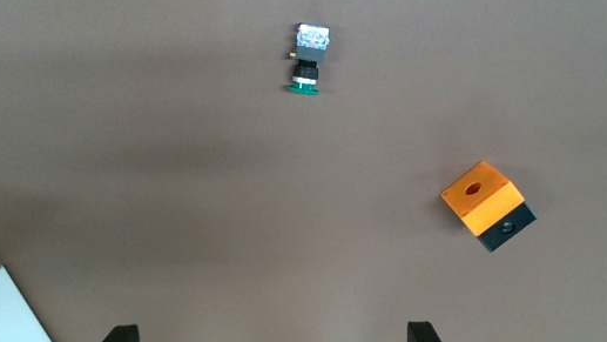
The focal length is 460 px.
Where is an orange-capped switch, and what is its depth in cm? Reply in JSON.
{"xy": [483, 198], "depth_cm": 54.1}
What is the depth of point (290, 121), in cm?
56.1
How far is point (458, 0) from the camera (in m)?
0.52
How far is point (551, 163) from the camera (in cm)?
60.3
